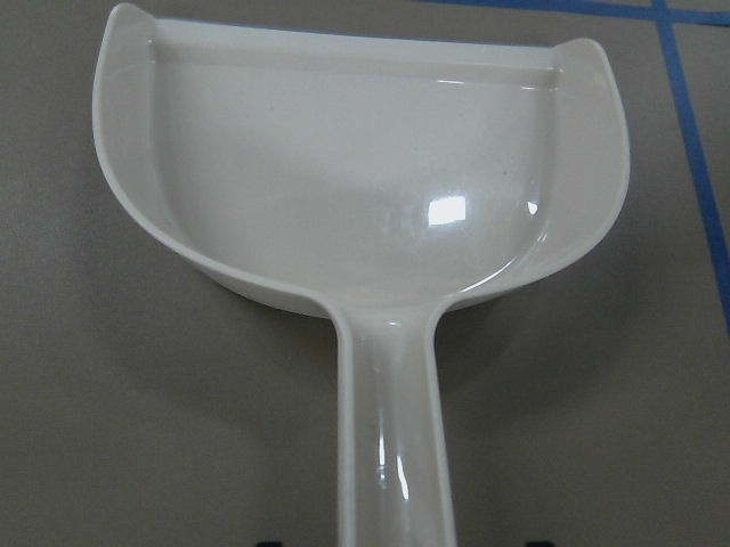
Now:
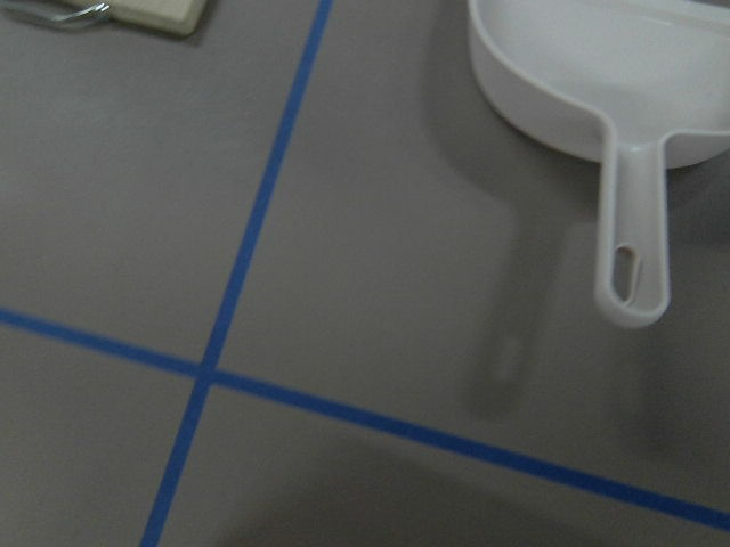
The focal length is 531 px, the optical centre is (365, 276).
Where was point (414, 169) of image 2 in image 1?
[76, 413]
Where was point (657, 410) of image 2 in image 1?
out of view
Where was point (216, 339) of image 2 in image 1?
out of view
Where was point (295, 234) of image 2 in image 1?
out of view
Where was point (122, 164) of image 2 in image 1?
out of view
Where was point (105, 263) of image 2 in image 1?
out of view
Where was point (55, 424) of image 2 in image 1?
out of view
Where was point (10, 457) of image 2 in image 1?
out of view
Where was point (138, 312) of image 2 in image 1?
out of view
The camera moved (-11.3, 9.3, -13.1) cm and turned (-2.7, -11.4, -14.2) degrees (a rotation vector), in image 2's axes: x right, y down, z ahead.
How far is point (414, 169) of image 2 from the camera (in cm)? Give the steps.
Same point in image 1: (76, 413)
Lens distortion: small
Corrected for the turn = (76, 413) rotated by (2.7, 11.4, 14.2) degrees = (183, 321)
Shift in x = 183 − 414 = -231 px
Pixels from centre = 183 − 365 = -182 px
Depth = (focal length × move right − pixels from centre × move ahead) / shift = (531 × (-11.3) − (-182) × (-13.1)) / (-231) = (-6000.3 − 2384.2) / (-231) = -8384.5 / (-231) = 36.3 cm
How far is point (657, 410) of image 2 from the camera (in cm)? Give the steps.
Same point in image 1: out of view, so can't triangulate
Estimated depth ≈ 32.2 cm
